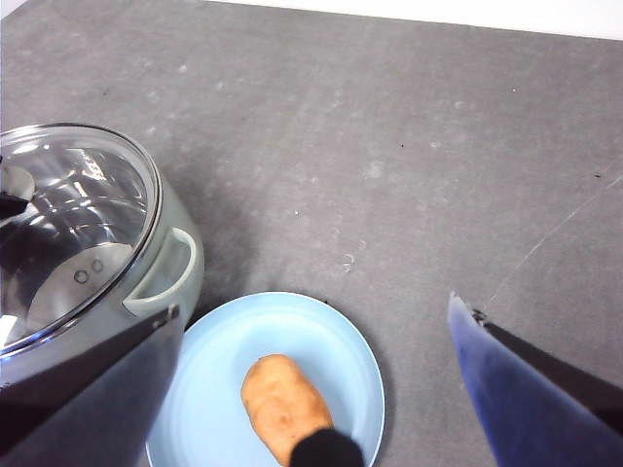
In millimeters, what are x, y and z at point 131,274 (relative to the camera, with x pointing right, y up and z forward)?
(-137, -31, 322)

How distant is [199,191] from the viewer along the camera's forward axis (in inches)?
20.97

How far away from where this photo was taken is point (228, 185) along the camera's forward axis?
53.4 centimetres

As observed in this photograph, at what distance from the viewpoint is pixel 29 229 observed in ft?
1.45

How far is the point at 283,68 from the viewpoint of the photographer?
0.66 metres

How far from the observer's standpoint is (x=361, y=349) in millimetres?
391

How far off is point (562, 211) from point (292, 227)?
0.959ft

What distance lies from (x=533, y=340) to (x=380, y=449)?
16.9cm

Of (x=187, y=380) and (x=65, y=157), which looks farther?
(x=65, y=157)

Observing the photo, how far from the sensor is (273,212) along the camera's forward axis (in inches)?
19.91

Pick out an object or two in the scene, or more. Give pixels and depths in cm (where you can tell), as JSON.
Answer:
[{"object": "steamer", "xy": [180, 264]}, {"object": "potato", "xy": [283, 403], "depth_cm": 33.1}, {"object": "worktop", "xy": [389, 146], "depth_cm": 55.1}, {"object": "plate", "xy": [331, 341], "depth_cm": 40.8}]

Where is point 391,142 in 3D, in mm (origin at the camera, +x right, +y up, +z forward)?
(92, 114, 555)

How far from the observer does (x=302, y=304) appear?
0.42 metres

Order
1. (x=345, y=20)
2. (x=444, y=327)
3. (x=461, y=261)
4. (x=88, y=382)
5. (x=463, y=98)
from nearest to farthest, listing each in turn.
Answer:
(x=88, y=382), (x=444, y=327), (x=461, y=261), (x=463, y=98), (x=345, y=20)

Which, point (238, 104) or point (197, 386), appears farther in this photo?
point (238, 104)

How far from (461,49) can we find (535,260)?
14.42 inches

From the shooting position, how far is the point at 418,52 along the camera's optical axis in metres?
0.66

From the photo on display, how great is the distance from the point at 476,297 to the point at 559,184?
0.18 meters
